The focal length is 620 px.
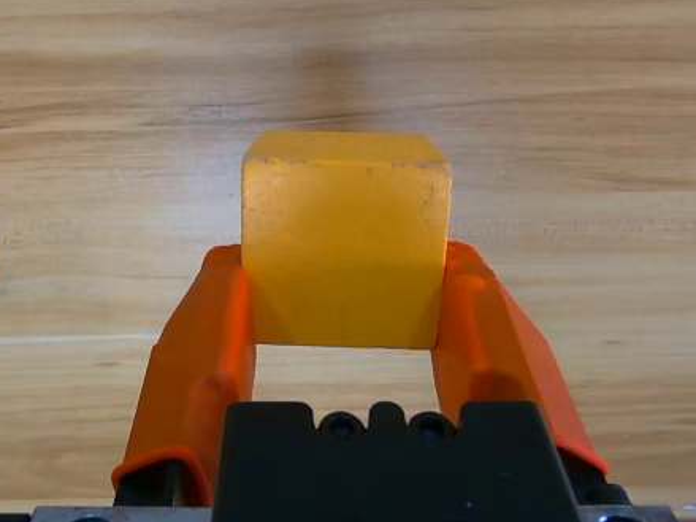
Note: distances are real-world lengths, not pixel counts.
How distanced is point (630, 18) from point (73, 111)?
8.95 inches

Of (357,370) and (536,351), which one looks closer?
(536,351)

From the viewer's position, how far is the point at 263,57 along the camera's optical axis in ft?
0.799

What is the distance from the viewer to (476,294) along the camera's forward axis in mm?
122

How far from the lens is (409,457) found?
0.077 m

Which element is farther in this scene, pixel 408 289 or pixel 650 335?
pixel 650 335

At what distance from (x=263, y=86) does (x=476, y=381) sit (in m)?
0.178

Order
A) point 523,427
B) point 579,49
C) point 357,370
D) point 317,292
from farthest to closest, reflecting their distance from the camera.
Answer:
point 357,370 → point 579,49 → point 317,292 → point 523,427

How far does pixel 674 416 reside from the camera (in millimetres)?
314

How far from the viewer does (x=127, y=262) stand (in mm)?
270

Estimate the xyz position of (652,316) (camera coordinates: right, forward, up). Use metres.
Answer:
(0.140, 0.294, -0.025)

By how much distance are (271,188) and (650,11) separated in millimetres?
202

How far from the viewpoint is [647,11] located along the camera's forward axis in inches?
9.69

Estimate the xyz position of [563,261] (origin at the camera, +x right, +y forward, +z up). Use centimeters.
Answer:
(9.6, 28.1, 0.0)

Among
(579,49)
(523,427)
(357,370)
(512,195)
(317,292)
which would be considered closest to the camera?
(523,427)

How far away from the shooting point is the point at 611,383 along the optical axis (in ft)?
1.000

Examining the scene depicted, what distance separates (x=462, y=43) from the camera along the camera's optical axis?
0.246m

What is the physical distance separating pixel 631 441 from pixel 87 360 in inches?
10.51

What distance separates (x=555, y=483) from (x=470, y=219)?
0.672 feet

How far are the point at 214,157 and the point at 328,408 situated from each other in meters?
0.131

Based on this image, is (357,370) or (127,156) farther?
(357,370)

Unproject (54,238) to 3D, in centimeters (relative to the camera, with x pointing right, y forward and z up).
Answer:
(-12.8, 26.5, 1.0)

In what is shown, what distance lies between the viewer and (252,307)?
0.435ft
